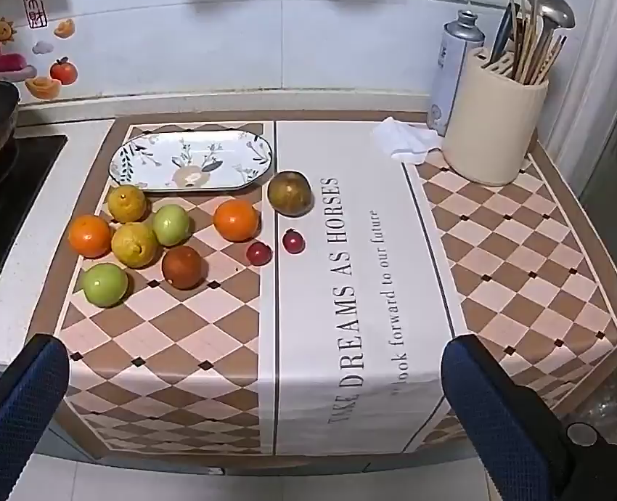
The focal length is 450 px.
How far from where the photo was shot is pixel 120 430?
22.99 inches

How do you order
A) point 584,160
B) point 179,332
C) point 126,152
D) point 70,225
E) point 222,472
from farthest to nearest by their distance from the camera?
point 222,472
point 584,160
point 126,152
point 70,225
point 179,332

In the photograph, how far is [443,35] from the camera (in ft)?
2.334

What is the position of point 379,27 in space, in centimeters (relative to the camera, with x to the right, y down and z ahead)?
(13.9, -40.4, 74.5)

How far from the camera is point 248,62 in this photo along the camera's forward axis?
78.5 cm

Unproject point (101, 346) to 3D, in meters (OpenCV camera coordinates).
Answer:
(-0.250, 0.123, 0.503)

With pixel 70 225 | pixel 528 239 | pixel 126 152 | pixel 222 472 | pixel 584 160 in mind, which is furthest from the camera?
pixel 222 472

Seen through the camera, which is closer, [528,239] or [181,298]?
[181,298]

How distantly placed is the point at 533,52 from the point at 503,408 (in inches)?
27.19

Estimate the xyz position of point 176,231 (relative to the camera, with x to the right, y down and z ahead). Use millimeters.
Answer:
(-182, -24, 599)

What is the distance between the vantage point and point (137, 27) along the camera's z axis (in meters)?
0.701

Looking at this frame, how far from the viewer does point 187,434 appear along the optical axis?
1.953 feet

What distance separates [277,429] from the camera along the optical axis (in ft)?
1.947

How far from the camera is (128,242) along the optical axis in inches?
22.33

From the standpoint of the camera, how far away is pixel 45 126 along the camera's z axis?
2.632 feet

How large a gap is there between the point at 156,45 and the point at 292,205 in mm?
411

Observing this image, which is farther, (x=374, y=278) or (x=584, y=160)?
(x=584, y=160)

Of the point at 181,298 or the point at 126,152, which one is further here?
the point at 126,152

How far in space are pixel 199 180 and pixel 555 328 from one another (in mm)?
589

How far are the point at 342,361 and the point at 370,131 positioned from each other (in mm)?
468

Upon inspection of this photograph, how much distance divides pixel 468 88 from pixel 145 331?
611 mm

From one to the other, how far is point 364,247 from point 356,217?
0.194 feet

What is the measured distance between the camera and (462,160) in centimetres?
73.7
